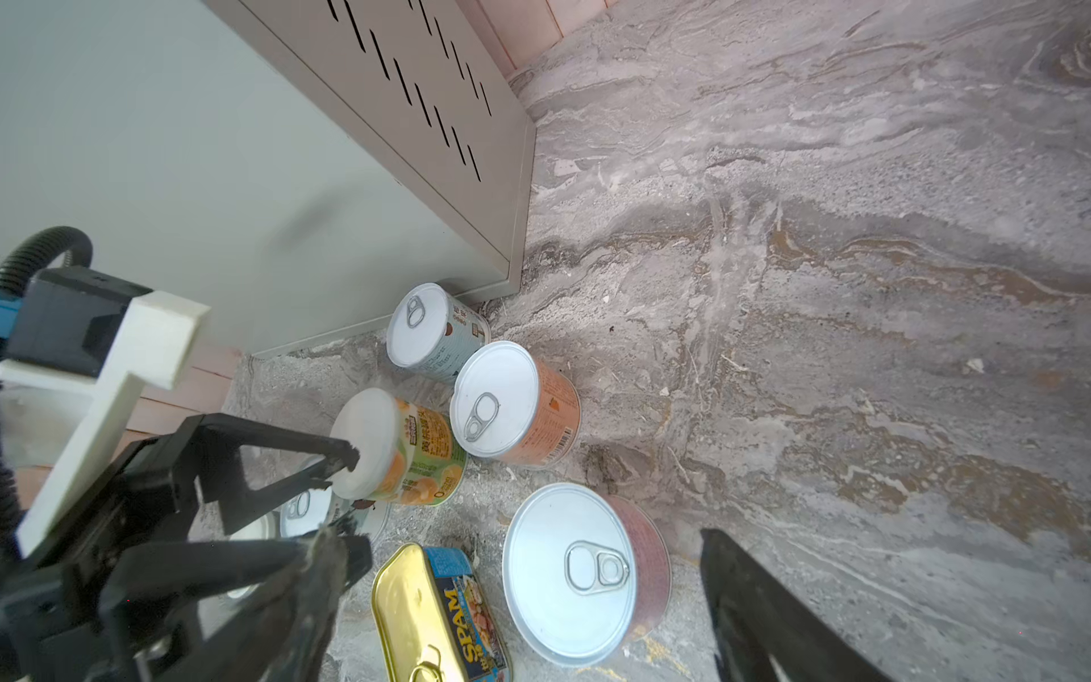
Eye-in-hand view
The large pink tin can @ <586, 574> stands 62 millimetres high.
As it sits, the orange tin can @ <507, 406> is 62 millimetres tall.
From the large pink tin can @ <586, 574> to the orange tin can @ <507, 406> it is 100 millimetres.
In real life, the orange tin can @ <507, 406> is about 93 millimetres long.
